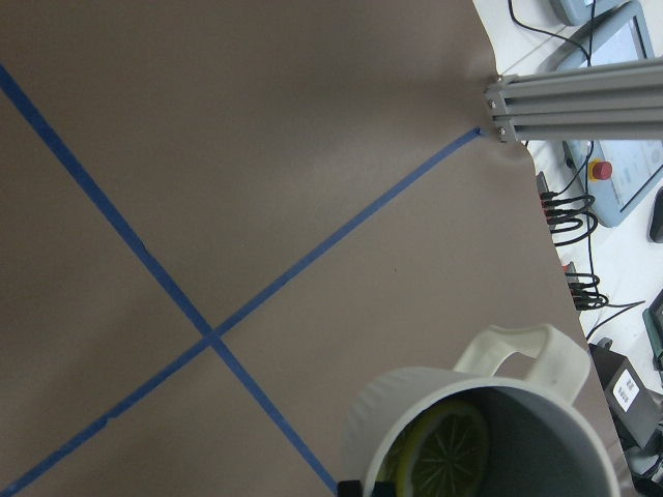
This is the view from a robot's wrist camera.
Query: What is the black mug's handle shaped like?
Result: The mug is white, not black, and its handle is a loop.
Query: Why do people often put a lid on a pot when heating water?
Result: A lid traps heat and steam, so the water boils faster.
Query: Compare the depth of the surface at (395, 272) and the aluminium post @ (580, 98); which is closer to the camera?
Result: the aluminium post @ (580, 98)
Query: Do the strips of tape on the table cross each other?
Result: Yes, the strips of tape cross each other.
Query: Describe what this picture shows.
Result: A white mug with a yellow-and-green citrus-like item inside is seen close up above a brown surface marked with blue tape, with a metal post, cables and electronic equipment off to the side.
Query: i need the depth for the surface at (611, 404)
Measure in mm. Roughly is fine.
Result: about 834 millimetres
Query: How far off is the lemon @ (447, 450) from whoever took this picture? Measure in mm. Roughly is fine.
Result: about 216 millimetres
